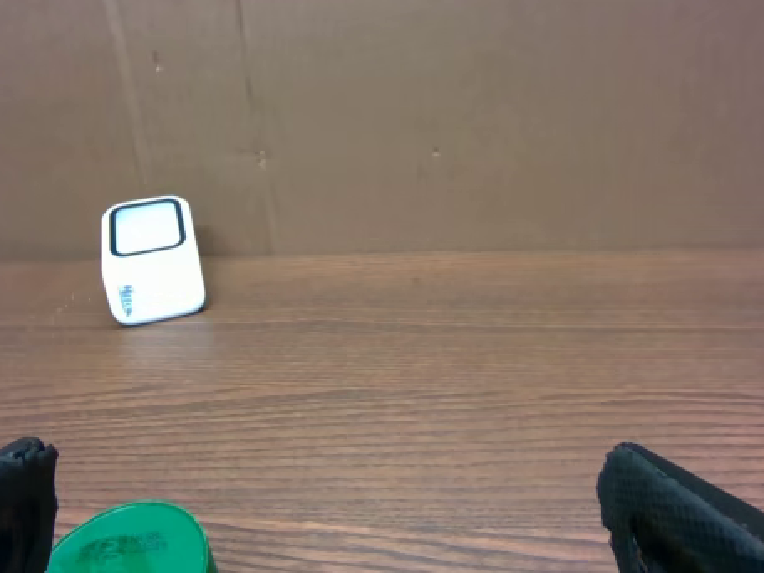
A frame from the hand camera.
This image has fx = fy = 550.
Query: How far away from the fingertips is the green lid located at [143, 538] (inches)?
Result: 6.0 in
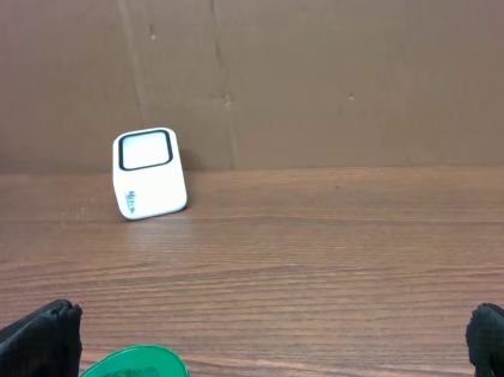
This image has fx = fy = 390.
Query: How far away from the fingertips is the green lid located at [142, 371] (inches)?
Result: 6.0 in
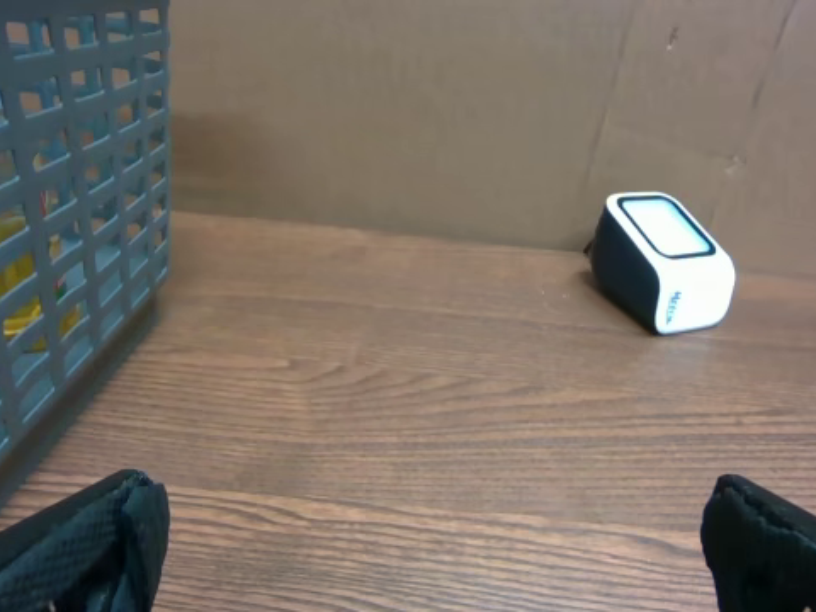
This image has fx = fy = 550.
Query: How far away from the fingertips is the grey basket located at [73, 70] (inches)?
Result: 10.3 in
